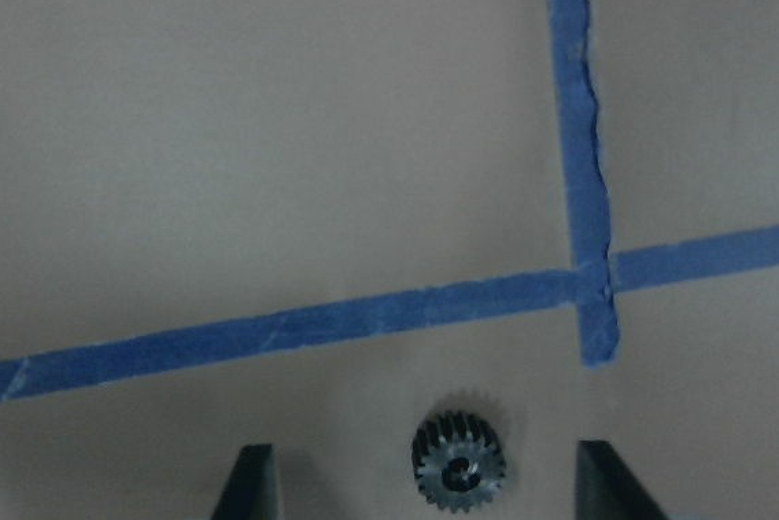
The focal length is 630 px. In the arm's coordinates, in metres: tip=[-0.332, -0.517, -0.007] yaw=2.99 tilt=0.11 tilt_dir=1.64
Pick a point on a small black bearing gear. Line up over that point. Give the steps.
Small black bearing gear: at (460, 464)
Going straight down, the gripper lands at: (423, 467)
Error right in the picture: about 0.009 m
Error up in the picture: about 0.001 m
Picture right, in the arm's axes = (cos(yaw), sin(yaw)) = (cos(2.99), sin(2.99)) = (-0.989, 0.151)
Picture up, in the arm's axes = (-sin(yaw), cos(yaw)) = (-0.151, -0.989)
Move = error right * picture right + error up * picture up = 0.009 * (-0.989, 0.151) + 0.001 * (-0.151, -0.989) = (-0.009, 0.000) m
Goal = tip + move = (-0.332, -0.517) + (-0.009, 0.000) = (-0.341, -0.517) m
Length of the move = sqrt((-0.009)^2 + 0.000^2) = 0.009 m
Already lined up (within 0.02 m)? 0.009 < 0.02, so yes
